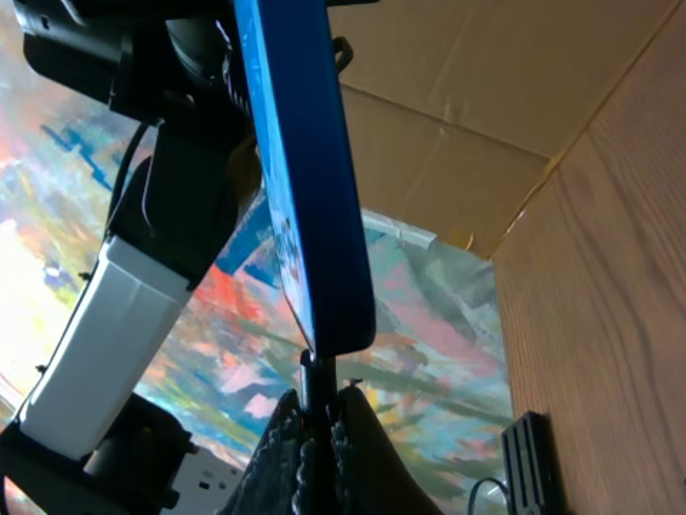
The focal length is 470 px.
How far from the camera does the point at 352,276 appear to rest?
70mm

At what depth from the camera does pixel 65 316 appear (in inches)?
49.93

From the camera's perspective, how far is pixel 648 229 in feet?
1.610

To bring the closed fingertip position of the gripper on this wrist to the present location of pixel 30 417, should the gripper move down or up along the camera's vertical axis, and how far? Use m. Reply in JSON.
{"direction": "down", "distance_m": 0.070}

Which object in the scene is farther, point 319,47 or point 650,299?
point 650,299

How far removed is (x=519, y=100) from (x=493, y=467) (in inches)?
42.49

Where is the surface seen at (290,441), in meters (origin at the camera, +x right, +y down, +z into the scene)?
(-0.008, 0.030, 0.074)

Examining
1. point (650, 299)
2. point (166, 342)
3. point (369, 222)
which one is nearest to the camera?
point (650, 299)

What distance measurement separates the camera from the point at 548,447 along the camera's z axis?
516 mm

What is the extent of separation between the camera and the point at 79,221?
101.9cm

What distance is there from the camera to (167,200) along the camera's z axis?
234 mm

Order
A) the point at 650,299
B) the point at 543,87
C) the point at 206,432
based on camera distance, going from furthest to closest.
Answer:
the point at 206,432 > the point at 543,87 > the point at 650,299

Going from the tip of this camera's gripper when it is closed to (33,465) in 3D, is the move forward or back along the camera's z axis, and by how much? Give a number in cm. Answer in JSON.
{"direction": "forward", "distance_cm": 19.7}

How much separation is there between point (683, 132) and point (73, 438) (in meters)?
0.610

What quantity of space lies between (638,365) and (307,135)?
47.9 cm

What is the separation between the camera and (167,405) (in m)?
1.474

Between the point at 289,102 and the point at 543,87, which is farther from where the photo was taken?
the point at 543,87

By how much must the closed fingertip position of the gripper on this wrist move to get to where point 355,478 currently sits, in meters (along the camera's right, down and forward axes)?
(0.009, -0.005, -0.033)

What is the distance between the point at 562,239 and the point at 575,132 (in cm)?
17.0

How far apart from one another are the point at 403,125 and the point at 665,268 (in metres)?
0.412

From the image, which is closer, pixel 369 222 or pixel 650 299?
pixel 650 299

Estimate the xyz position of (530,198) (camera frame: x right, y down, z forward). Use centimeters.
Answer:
(30.4, -9.7, 77.8)

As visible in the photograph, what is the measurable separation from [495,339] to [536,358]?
437mm

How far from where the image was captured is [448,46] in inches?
25.53

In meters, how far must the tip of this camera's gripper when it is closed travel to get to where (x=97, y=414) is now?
0.259

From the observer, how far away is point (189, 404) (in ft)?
4.765

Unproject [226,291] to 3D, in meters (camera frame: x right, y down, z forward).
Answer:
(-0.276, 0.079, 1.077)
